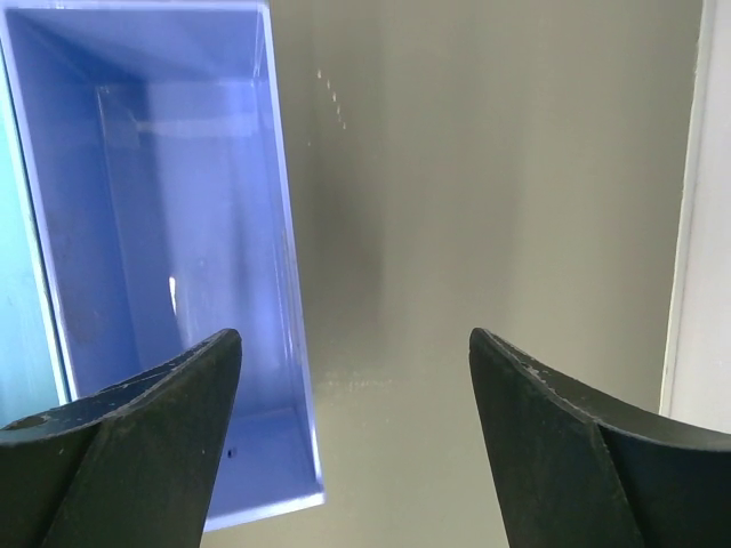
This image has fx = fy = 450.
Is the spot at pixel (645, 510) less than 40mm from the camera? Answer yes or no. No
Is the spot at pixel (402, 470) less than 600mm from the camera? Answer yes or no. Yes
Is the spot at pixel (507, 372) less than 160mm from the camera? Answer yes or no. Yes
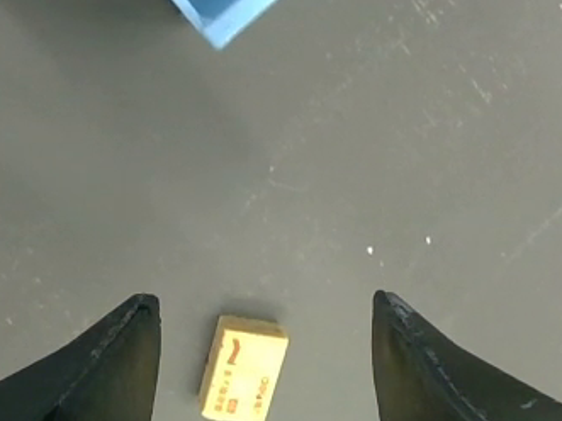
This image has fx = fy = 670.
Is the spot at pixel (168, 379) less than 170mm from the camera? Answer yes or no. No
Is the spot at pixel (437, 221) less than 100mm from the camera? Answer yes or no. No
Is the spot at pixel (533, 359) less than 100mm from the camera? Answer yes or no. No
